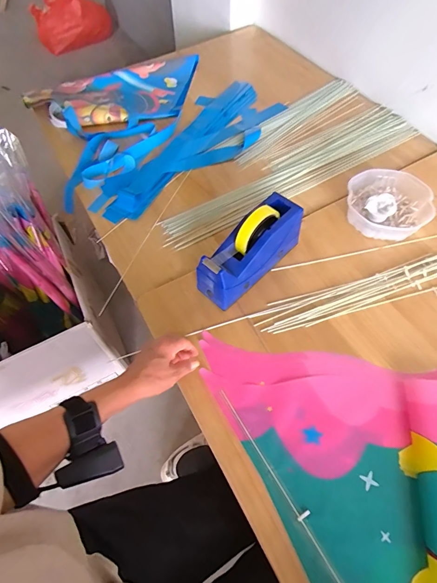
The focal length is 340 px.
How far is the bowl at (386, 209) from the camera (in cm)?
66.7
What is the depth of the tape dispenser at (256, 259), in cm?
57.6
